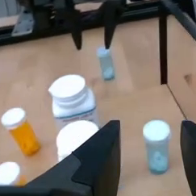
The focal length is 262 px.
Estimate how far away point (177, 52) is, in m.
0.31
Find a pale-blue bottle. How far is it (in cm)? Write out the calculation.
Location: (156, 147)
Opposite edges: (145, 146), (168, 146)
Apparent span = 168 - 145 = 23 px
True span ~ 2.2 cm
Distance from the camera = focal length * true span / apparent span = 262 * 2.2 / 23 = 25.1 cm
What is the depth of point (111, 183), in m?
0.08
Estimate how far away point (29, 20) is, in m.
0.70
